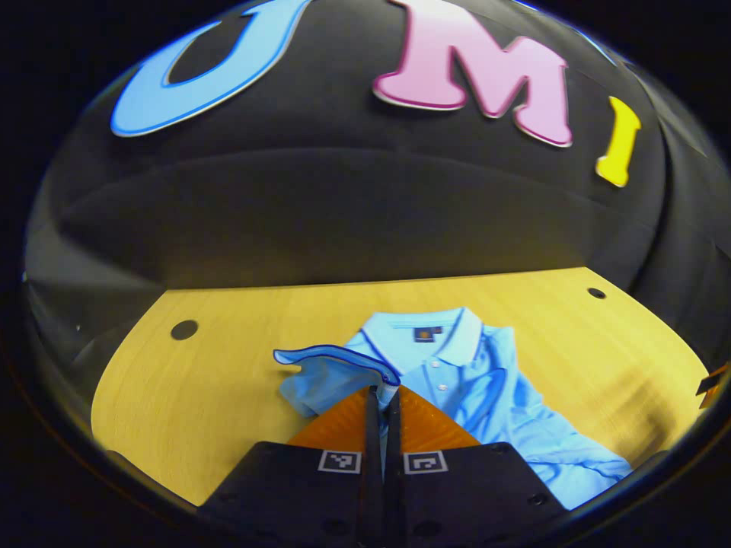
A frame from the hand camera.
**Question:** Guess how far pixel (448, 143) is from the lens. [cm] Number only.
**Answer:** 26.2

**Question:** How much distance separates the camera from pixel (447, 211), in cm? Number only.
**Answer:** 33.5

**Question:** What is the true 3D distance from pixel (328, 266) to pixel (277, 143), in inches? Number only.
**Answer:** 8.7

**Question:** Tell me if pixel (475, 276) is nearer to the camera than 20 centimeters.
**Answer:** no

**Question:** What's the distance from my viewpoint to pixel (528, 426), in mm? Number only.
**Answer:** 158

